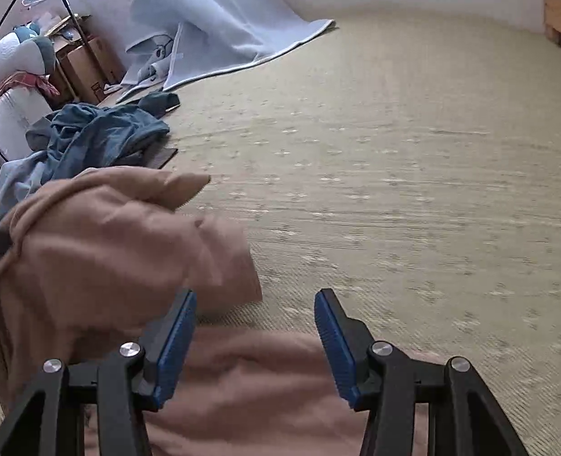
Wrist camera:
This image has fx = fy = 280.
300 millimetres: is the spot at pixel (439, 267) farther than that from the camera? nope
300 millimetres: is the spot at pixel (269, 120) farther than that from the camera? yep
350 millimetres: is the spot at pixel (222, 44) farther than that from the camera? yep
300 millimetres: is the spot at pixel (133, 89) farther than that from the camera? yep
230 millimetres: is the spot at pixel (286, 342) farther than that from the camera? nope
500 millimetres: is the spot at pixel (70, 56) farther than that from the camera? yep
